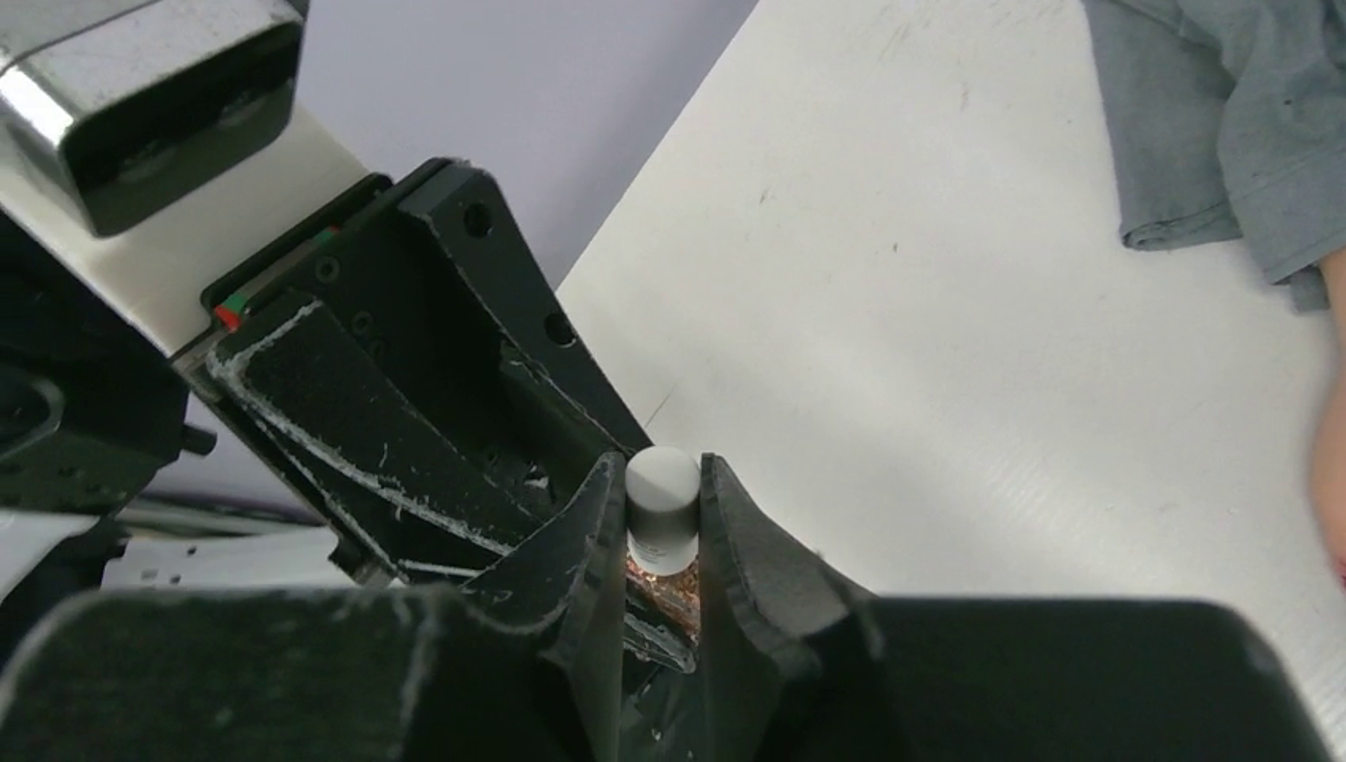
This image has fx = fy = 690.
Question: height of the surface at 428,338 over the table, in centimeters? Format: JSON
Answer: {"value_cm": 33.7}

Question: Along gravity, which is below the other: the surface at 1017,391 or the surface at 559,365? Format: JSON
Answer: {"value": "surface at 1017,391"}

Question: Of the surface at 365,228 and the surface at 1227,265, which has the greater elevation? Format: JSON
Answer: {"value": "surface at 365,228"}

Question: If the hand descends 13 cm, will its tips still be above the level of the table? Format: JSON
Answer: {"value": true}

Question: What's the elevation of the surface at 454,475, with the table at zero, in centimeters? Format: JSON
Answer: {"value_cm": 33.3}

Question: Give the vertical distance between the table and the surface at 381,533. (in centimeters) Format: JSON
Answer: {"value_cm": 33.2}

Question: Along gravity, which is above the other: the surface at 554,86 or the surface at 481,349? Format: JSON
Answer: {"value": "surface at 481,349"}

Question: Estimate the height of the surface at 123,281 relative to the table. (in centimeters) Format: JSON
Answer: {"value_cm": 39.5}

